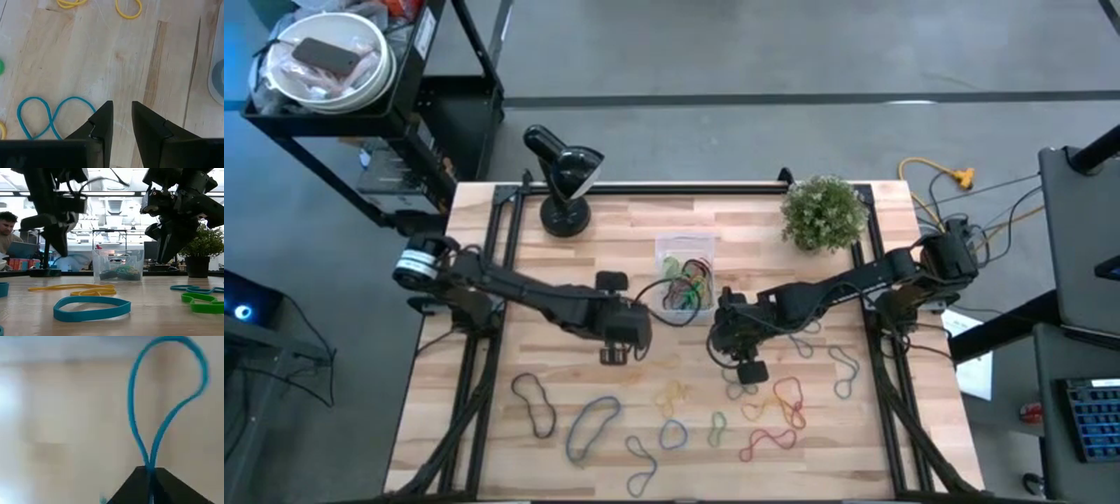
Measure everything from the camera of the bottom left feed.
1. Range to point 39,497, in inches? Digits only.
8.6
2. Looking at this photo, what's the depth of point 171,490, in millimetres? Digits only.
80
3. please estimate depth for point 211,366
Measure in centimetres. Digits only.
15.9
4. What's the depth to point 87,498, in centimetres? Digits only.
19.9
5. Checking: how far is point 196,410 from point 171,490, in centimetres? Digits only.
9.4
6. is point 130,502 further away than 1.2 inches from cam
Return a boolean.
true
